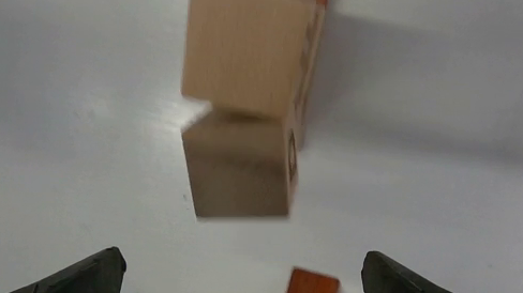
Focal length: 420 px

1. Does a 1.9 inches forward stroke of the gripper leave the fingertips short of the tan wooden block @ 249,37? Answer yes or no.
No.
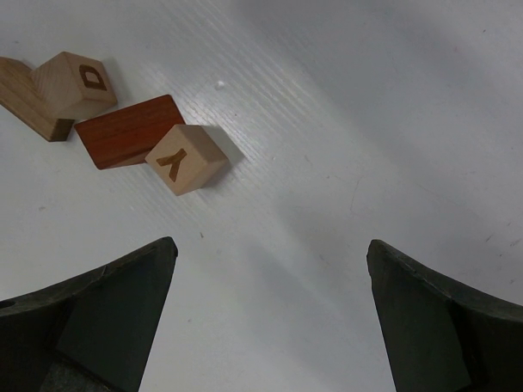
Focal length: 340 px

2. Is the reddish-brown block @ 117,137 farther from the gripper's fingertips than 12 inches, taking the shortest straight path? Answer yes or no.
No.
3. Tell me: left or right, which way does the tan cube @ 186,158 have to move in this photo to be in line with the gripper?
right
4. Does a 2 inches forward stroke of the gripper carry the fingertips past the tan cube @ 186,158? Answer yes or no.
No.
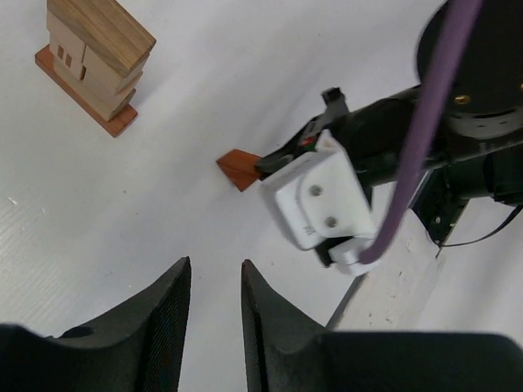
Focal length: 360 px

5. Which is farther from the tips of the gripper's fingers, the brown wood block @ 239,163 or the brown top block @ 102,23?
brown wood block
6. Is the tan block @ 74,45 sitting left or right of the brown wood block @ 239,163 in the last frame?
left
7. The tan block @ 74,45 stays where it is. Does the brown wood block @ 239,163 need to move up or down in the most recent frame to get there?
up
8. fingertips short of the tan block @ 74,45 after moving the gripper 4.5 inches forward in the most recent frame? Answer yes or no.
Yes.
